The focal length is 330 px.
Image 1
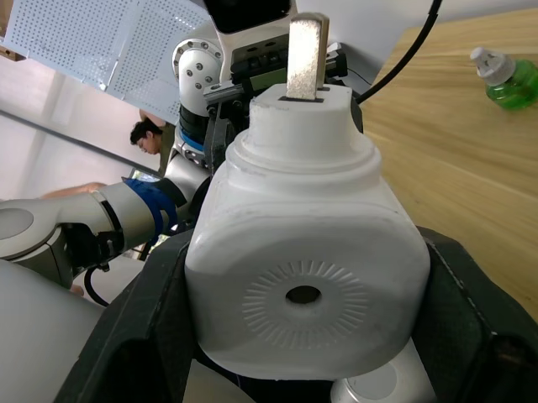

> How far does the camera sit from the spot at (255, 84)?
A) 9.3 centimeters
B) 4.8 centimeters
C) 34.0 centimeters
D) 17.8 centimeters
D
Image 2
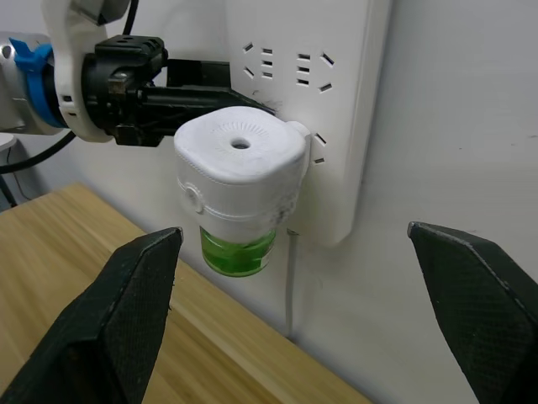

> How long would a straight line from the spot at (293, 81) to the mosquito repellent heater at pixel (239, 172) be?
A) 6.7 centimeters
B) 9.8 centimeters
A
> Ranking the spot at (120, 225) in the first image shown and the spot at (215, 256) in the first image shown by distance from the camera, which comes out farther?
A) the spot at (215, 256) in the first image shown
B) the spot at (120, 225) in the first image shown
B
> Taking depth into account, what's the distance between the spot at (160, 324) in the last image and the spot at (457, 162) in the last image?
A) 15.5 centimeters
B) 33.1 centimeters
A
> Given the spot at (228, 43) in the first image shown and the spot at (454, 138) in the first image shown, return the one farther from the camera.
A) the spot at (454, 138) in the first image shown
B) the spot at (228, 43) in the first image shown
A
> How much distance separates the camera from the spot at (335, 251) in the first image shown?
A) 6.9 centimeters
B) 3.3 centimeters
A
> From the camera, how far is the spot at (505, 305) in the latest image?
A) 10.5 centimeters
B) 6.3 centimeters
B
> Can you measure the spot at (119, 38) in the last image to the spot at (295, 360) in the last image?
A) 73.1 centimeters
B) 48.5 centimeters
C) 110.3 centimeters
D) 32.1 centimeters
D
